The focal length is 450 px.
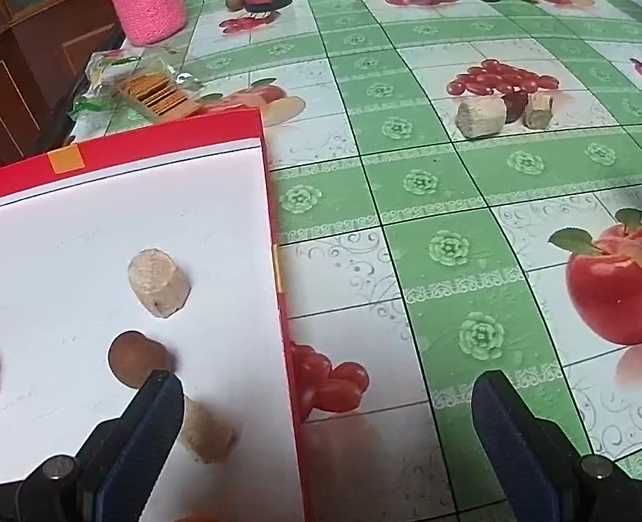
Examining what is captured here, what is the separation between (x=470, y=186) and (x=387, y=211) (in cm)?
5.0

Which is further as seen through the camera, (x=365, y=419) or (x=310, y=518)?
(x=365, y=419)

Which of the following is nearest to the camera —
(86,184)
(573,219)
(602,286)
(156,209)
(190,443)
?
(190,443)

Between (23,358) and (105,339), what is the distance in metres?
0.051

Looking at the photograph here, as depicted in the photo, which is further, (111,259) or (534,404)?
(111,259)

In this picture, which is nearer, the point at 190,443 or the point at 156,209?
the point at 190,443

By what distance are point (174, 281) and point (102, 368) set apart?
53mm

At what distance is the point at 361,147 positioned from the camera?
0.268 meters

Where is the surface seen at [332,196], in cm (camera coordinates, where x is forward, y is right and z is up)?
(24.4, 0.6, 3.5)

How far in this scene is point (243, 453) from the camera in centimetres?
15.6

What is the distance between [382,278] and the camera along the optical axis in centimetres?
20.4

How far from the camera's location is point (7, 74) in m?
1.059

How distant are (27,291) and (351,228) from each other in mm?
185

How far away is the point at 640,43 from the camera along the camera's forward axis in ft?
1.116

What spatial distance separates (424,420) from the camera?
0.161 metres

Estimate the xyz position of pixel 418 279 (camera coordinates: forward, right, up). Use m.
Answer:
(0.201, 0.044, -0.008)

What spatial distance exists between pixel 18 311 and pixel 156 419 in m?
0.168

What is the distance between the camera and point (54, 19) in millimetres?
1022

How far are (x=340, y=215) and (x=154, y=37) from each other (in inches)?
14.62

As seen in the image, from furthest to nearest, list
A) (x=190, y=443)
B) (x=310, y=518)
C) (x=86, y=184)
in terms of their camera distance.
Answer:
(x=86, y=184)
(x=190, y=443)
(x=310, y=518)

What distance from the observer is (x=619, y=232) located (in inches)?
7.81

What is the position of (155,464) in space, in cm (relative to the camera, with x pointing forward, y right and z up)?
(9.1, -3.8, -4.7)

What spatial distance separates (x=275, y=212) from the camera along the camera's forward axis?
24.3 cm
